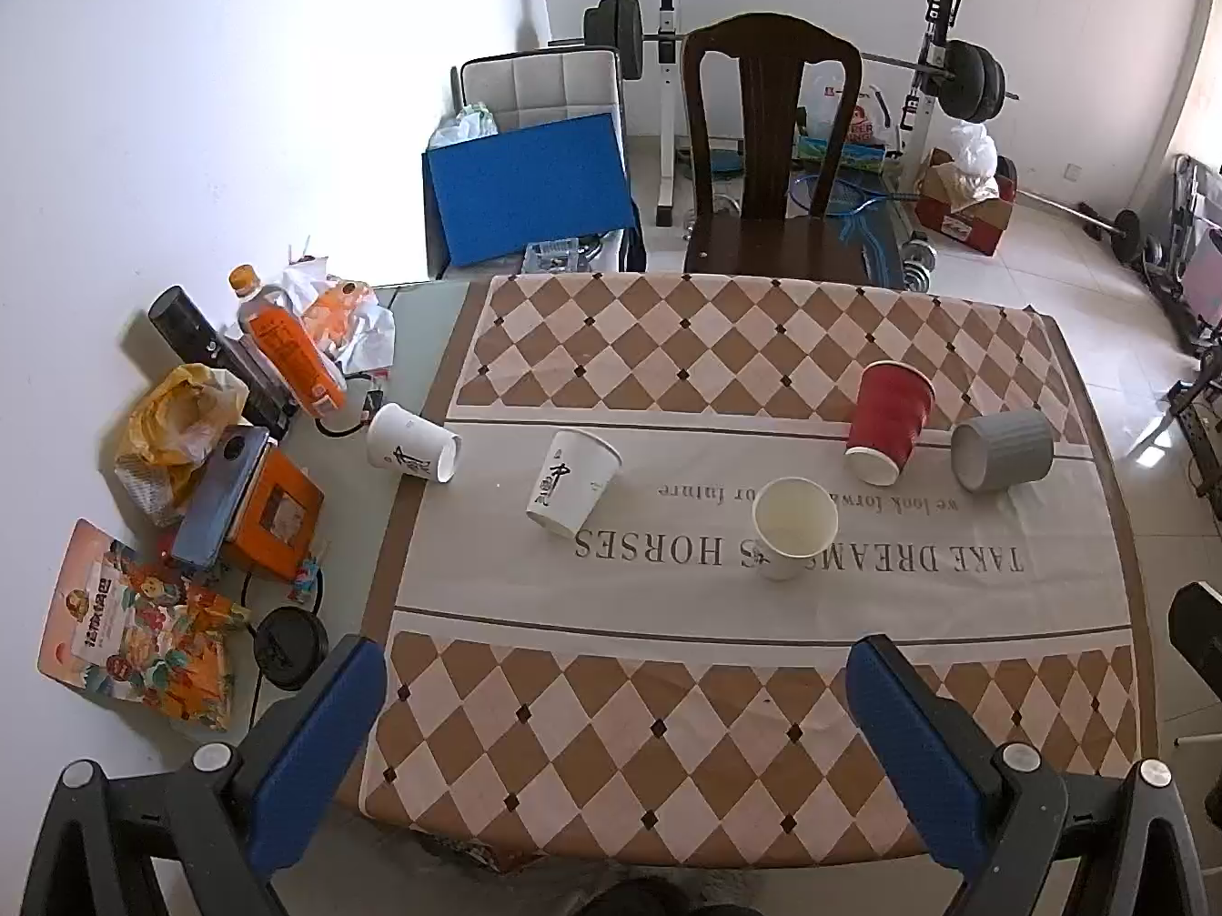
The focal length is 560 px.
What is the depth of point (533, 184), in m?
1.130
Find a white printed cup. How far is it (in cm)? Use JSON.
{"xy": [571, 482], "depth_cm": 52.0}
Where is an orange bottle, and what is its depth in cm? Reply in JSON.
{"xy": [286, 349], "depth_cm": 55.1}
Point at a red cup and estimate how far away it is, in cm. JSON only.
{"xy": [886, 423], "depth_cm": 51.3}
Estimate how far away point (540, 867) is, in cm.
71.8
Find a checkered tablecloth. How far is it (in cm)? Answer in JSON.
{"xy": [700, 332], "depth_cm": 67.3}
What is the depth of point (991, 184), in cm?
155.2
